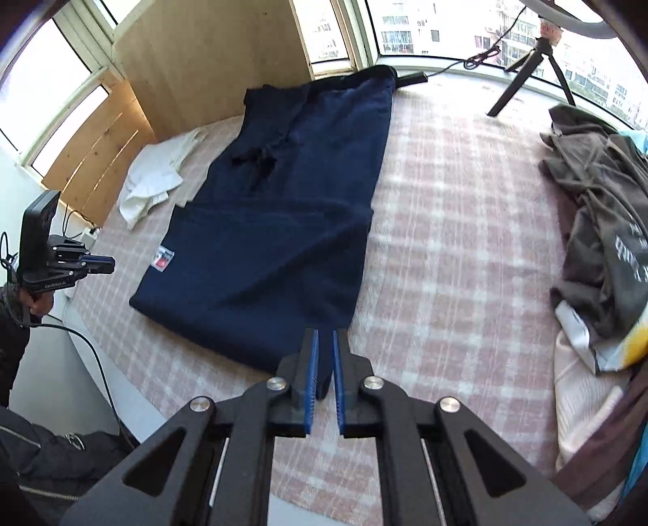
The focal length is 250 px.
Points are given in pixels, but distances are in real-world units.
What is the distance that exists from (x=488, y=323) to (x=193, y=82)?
2.235 feet

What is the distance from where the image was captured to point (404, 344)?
0.616 feet

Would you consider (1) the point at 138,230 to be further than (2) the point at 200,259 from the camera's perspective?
Yes

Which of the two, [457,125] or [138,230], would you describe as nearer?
[457,125]

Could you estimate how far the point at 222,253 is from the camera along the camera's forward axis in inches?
10.18

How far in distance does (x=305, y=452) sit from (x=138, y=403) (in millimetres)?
246

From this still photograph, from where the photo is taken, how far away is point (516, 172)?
0.215 metres

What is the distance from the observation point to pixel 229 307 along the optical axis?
22.5 centimetres

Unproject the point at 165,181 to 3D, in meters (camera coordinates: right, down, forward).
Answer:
(-0.306, -0.171, 0.384)

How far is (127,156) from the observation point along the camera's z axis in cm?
50.2

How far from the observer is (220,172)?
0.334 meters

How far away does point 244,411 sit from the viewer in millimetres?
62

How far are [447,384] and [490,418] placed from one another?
52 millimetres

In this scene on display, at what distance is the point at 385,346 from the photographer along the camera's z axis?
0.628 ft

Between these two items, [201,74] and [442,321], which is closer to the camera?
[442,321]

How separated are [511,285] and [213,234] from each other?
0.321 meters

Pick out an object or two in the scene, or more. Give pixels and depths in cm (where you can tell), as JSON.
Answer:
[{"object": "small colourful label", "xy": [163, 259], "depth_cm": 28.9}, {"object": "tripod", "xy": [526, 65]}, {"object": "pink checked cover", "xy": [445, 243], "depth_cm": 21.1}, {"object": "navy garment", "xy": [263, 251], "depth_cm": 23.9}, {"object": "crumpled white cloth", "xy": [150, 182], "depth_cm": 37.8}]

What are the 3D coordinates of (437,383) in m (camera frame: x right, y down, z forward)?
(0.088, 0.088, 0.168)
